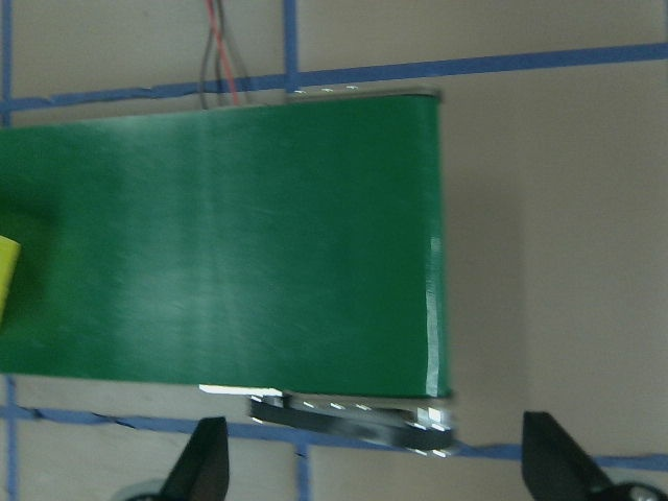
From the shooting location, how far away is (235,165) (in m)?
0.269

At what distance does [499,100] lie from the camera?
0.305m

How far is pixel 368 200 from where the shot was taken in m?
0.252

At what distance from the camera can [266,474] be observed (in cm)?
33.1

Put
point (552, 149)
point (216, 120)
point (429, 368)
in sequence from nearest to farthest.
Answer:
point (429, 368) → point (216, 120) → point (552, 149)

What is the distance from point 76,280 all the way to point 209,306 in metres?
0.088

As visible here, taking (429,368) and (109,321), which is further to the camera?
(109,321)

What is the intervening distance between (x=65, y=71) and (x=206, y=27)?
121 millimetres

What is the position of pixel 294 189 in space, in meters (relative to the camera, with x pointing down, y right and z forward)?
(-0.033, -0.023, 0.261)

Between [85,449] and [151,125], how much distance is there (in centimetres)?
25.1

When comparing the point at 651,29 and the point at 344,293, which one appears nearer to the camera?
the point at 344,293

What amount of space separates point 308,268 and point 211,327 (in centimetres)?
6.4

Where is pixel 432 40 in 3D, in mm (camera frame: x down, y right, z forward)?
(-137, 62, 315)

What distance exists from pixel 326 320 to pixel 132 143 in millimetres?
155

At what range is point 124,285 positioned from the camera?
0.926ft

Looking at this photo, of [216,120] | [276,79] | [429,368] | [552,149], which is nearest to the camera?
[429,368]

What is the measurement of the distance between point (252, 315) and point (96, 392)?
180 millimetres

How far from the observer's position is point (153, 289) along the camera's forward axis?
0.278 m

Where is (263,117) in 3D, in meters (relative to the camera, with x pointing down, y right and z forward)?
(-0.072, -0.041, 0.265)

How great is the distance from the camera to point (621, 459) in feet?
0.935

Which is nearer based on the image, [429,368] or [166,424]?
[429,368]

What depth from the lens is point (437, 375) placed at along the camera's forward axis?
0.796 ft

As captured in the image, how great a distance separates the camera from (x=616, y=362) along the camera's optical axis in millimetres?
287
